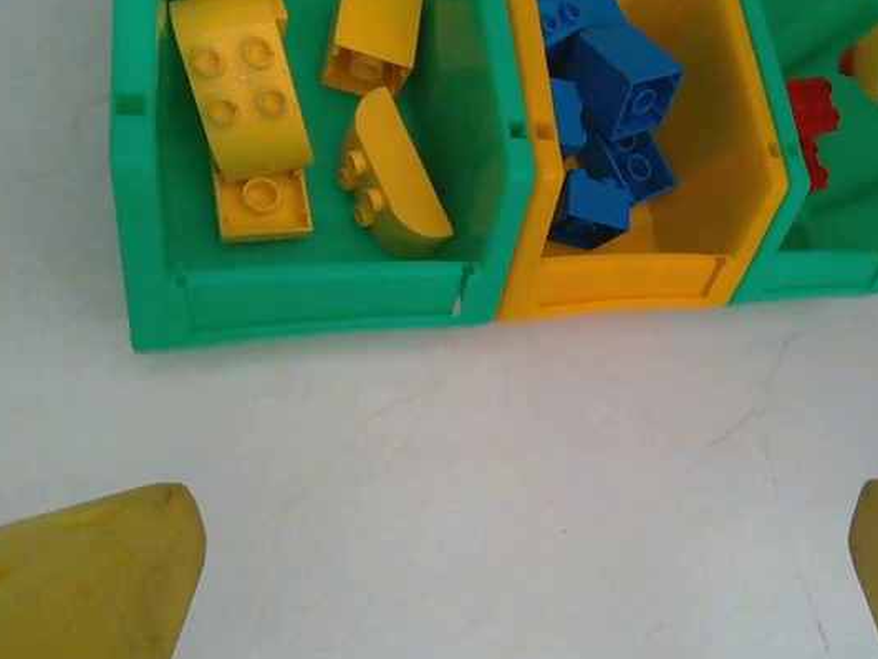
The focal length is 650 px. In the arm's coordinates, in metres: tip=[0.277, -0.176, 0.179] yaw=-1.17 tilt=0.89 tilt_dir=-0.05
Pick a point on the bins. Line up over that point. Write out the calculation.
Bins: at (317, 300)
Going straight down, the gripper lands at: (308, 504)
Gap right in the image ≈ -0.011 m
Gap up in the image ≈ 0.063 m
Image right, in the arm's axes = (cos(yaw), sin(yaw)) = (cos(-1.17), sin(-1.17)) = (0.390, -0.921)
Image up, in the arm's axes = (-sin(yaw), cos(yaw)) = (0.921, 0.390)
Move = gap right × image right + gap up × image up = -0.011 × (0.390, -0.921) + 0.063 × (0.921, 0.390) = (0.054, 0.035) m
Goal = tip + move = (0.277, -0.176) + (0.054, 0.035) = (0.331, -0.141) m
Length of the move = √(0.054² + 0.035²) = 0.064 m
Lined up before moving (within 0.02 m)? 0.064 ≥ 0.02, so no
